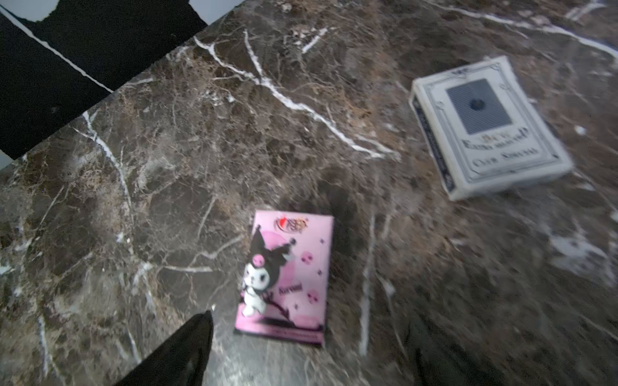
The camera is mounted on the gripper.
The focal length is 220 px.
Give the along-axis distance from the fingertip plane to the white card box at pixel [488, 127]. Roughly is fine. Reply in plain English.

3 inches more.

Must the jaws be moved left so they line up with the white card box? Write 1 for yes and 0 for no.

0

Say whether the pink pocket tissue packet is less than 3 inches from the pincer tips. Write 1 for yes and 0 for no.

1

